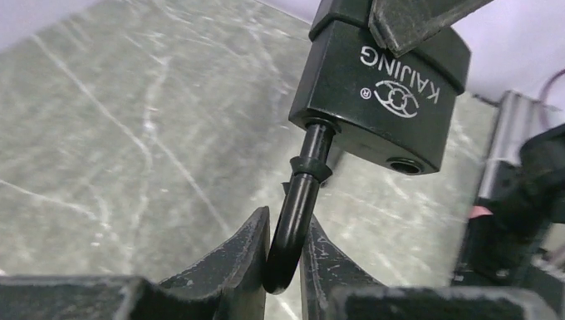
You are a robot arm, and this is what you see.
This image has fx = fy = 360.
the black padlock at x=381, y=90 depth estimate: 11 centimetres
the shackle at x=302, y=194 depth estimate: 11 centimetres
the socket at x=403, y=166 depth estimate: 13 centimetres
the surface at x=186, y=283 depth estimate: 7 centimetres
